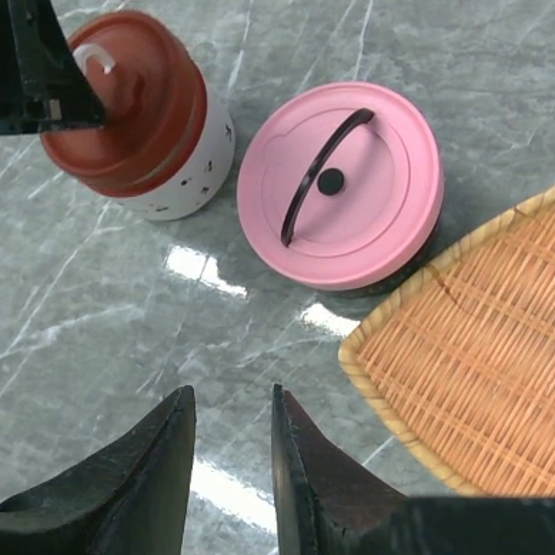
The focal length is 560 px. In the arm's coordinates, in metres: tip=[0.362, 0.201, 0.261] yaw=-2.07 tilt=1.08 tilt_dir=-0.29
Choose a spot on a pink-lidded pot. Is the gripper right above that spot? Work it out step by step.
Pink-lidded pot: at (343, 183)
Going straight down, the gripper lands at: (377, 416)
Offset right in the image ≈ -0.002 m
Offset up in the image ≈ 0.132 m
Image right, in the arm's axes = (cos(yaw), sin(yaw)) = (cos(-2.07), sin(-2.07)) = (-0.479, -0.878)
Image up, in the arm's axes = (-sin(yaw), cos(yaw)) = (0.878, -0.479)
Move = offset right × image right + offset up × image up = -0.002 × (-0.479, -0.878) + 0.132 × (0.878, -0.479) = (0.117, -0.061) m
Goal = tip + move = (0.362, 0.201) + (0.117, -0.061) = (0.479, 0.140) m
Length of the move = √(0.117² + (-0.061)²) = 0.132 m
Lined up (within 0.02 m)? 0.132 ≥ 0.02, so no
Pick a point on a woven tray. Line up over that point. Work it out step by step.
Woven tray: at (554, 363)
Going straight down, the gripper lands at: (377, 416)
Offset right in the image ≈ 0.108 m
Offset up in the image ≈ 0.032 m
Image right, in the arm's axes = (cos(yaw), sin(yaw)) = (cos(-2.07), sin(-2.07)) = (-0.479, -0.878)
Image up, in the arm's axes = (-sin(yaw), cos(yaw)) = (0.878, -0.479)
Move = offset right × image right + offset up × image up = 0.108 × (-0.479, -0.878) + 0.032 × (0.878, -0.479) = (-0.024, -0.110) m
Goal = tip + move = (0.362, 0.201) + (-0.024, -0.110) = (0.338, 0.091) m
Length of the move = √((-0.024)² + (-0.110)²) = 0.113 m
Lined up already (within 0.02 m)? 0.113 ≥ 0.02, so no
